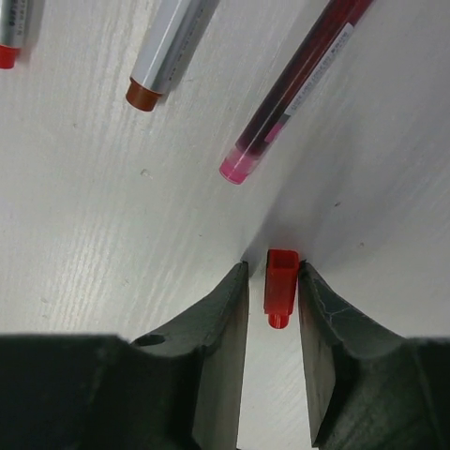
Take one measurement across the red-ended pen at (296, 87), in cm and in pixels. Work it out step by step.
Real size: about 1.0 cm
Opposite edges: (279, 76), (307, 95)
Apparent size = sqrt((307 - 279)^2 + (95 - 76)^2) = 34 px
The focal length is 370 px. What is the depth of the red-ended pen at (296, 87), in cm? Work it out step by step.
Distance from the camera = focal length * real size / apparent size = 370 * 1.0 / 34 = 10.9 cm
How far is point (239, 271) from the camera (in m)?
0.13
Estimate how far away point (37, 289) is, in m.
0.16
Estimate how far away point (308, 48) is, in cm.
10.3
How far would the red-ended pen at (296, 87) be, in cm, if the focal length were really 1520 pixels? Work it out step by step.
Distance from the camera = focal length * real size / apparent size = 1520 * 1.0 / 34 = 44.7 cm
